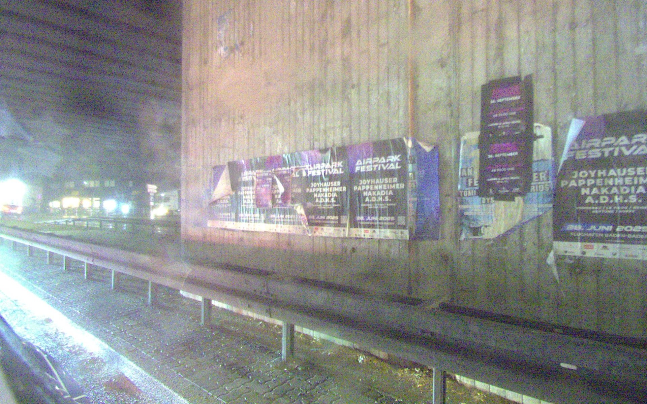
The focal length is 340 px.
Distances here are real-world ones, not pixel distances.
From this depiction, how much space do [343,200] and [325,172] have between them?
1.15 feet

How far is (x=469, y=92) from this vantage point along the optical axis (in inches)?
97.6

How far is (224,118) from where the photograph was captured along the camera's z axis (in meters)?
4.38

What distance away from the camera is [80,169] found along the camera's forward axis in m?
58.5

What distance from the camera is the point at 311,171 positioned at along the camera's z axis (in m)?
3.43

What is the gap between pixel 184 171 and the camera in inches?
197

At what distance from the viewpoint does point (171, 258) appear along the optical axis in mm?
8724

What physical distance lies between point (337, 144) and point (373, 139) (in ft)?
1.26

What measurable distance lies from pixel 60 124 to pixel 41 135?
3.21 meters

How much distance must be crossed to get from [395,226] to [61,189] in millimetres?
72908

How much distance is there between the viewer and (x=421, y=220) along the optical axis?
107 inches

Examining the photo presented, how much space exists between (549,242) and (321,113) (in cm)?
219

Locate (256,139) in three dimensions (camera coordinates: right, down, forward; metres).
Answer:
(-0.74, -0.71, 4.00)

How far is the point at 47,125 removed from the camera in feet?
48.0

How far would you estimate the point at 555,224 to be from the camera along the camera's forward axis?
213 cm

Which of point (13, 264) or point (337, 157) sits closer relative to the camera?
point (337, 157)

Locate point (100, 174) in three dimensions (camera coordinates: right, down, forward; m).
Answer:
(-37.25, -4.32, 57.60)

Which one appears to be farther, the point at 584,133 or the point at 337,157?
the point at 337,157

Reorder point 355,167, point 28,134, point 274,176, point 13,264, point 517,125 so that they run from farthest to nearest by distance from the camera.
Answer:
point 28,134 → point 13,264 → point 274,176 → point 355,167 → point 517,125

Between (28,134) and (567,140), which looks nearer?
(567,140)

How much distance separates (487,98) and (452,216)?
870 millimetres

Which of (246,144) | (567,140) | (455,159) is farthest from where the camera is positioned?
(246,144)

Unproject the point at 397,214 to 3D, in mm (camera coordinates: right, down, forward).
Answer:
(663, 111, 2814)
